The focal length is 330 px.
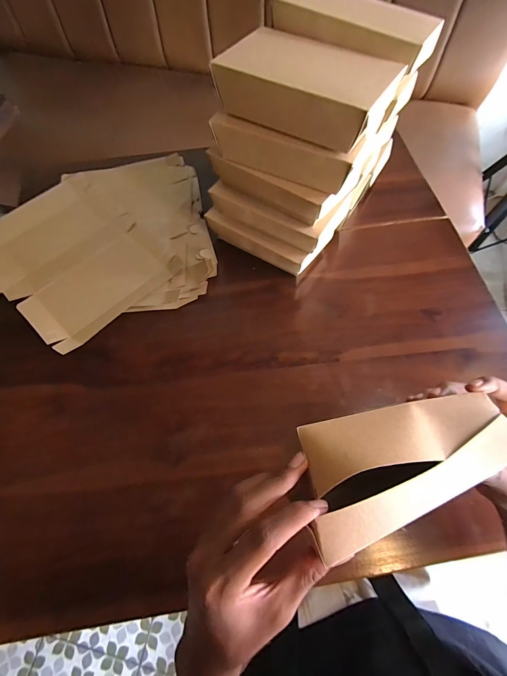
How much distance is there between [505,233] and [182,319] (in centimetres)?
164.7

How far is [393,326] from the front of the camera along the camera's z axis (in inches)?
19.38

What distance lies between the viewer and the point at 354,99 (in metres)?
0.315

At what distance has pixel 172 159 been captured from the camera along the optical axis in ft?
2.153

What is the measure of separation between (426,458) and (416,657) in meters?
0.253

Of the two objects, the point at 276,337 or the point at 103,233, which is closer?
the point at 276,337

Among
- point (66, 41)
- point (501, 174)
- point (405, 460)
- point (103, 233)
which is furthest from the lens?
point (501, 174)

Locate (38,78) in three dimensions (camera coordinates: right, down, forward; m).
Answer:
(-0.860, -1.036, 1.311)

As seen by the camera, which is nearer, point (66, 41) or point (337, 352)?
point (337, 352)

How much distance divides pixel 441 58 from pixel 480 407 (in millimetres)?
1347

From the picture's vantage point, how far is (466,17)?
0.992 m

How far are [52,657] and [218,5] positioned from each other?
2.091m

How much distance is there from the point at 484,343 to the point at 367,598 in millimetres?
377

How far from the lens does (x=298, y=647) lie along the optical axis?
0.355 meters

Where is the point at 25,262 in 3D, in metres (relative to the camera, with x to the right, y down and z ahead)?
(-0.390, -0.128, 0.561)

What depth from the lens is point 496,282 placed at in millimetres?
1378

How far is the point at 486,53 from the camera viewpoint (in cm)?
106.6

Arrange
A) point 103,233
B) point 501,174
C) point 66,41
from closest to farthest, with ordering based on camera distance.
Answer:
point 103,233 < point 66,41 < point 501,174

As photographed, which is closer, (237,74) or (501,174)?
(237,74)

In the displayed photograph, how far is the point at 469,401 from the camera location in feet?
0.879

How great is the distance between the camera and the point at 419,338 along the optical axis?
1.609ft

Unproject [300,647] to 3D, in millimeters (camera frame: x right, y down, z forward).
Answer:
(51, 335, 355)

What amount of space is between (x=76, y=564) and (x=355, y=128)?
570mm
